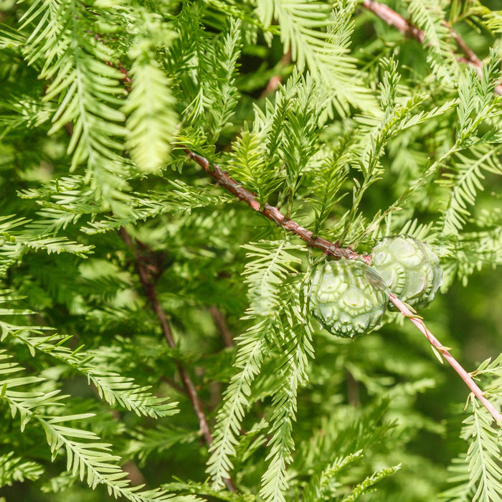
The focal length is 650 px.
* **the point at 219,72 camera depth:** 8.5 inches
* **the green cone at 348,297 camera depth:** 7.8 inches
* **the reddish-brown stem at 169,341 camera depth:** 11.1 inches
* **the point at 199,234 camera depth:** 11.4 inches
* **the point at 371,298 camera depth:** 7.8 inches
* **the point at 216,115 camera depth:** 8.6 inches
